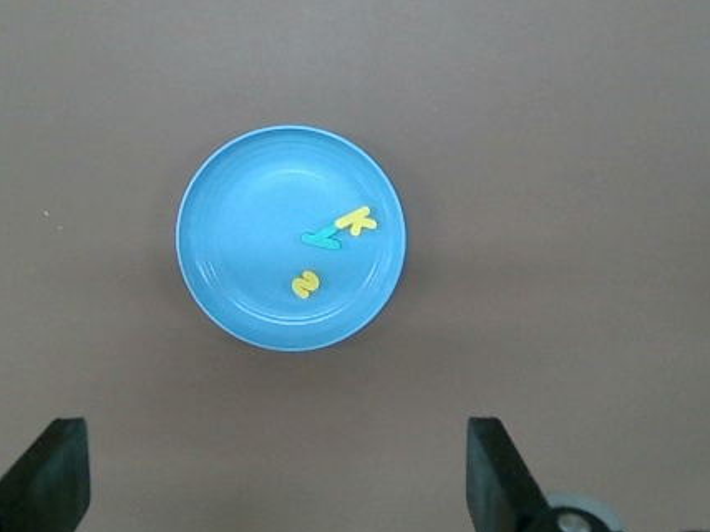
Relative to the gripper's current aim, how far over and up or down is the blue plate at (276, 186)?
Left by 1.2in and up by 1.2in.
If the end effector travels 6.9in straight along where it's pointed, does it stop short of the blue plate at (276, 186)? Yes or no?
Yes.
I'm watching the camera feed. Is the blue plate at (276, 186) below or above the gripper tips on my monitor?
Above.
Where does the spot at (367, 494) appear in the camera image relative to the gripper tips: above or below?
Below.
